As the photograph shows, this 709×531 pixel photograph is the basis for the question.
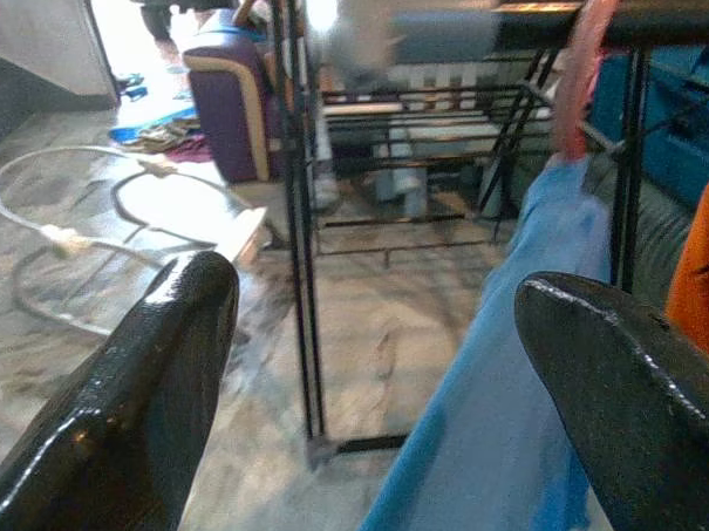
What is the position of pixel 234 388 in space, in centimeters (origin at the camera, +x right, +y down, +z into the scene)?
(-25.7, 26.4, 102.0)

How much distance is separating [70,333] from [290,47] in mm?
898

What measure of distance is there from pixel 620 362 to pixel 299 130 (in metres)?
0.683

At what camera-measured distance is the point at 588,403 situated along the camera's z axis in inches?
3.08

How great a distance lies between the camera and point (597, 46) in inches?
6.58

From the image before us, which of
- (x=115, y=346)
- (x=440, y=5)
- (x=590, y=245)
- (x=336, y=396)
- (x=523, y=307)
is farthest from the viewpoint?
(x=336, y=396)

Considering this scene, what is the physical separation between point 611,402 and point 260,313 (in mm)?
1161

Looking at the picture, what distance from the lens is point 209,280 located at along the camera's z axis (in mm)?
86

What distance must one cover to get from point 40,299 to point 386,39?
1.372 m

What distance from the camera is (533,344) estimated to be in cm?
9.8

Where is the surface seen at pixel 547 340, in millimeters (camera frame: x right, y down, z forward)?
(38, 15, 92)

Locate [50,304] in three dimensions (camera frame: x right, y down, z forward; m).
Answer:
(-0.786, 0.100, 1.219)

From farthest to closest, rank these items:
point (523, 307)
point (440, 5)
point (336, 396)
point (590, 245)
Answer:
point (336, 396) > point (590, 245) > point (440, 5) > point (523, 307)

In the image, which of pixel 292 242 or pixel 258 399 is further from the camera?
pixel 258 399

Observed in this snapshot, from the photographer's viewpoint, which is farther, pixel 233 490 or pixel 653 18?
pixel 233 490

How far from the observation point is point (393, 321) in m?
1.161

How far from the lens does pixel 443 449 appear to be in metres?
0.165

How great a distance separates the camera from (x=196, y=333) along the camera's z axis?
0.247 ft

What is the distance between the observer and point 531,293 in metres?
0.098

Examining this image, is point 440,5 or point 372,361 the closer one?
point 440,5

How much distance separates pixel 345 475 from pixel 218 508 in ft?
0.749

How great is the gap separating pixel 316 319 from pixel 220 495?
368mm

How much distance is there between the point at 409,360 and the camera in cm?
106.6
